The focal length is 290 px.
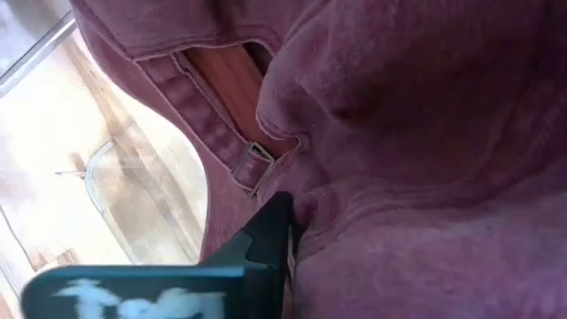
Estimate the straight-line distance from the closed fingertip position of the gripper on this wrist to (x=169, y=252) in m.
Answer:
0.154

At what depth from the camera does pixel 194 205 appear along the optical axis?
0.710 ft

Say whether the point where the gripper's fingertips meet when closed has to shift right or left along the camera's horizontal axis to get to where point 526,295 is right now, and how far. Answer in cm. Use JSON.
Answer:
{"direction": "right", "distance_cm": 2.0}

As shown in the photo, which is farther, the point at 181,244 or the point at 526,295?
the point at 181,244

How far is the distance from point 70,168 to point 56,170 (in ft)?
0.043

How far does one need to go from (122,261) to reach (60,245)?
0.185 feet

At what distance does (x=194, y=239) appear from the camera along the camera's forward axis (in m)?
0.215

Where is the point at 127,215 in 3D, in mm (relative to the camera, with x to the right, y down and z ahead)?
(-121, 43, 223)

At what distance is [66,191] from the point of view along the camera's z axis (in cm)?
23.1

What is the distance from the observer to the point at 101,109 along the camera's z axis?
0.754ft

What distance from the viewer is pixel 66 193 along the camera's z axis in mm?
231

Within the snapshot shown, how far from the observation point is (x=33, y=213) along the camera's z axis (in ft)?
0.770

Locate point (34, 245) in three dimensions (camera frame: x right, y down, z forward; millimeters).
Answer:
(-203, 70, 233)

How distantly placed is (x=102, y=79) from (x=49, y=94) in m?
0.050

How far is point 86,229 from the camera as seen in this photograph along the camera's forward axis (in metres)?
0.228

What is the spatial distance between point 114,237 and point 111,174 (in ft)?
0.162

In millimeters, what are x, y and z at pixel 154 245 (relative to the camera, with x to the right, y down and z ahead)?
(-98, 66, 219)

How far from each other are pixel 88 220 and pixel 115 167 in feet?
0.157

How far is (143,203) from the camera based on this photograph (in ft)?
0.728

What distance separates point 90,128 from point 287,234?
0.734 feet

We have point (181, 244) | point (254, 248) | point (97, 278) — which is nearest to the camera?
point (97, 278)

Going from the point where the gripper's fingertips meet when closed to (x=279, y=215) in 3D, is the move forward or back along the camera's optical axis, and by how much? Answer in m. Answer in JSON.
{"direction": "back", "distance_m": 0.026}

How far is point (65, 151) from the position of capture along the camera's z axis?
9.16 inches

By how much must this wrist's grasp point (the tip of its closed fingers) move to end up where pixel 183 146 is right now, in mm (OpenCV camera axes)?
(-85, -29, 110)

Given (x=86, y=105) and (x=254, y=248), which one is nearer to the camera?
(x=254, y=248)

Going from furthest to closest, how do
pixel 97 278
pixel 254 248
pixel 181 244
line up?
1. pixel 181 244
2. pixel 254 248
3. pixel 97 278

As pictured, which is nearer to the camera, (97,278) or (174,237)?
(97,278)
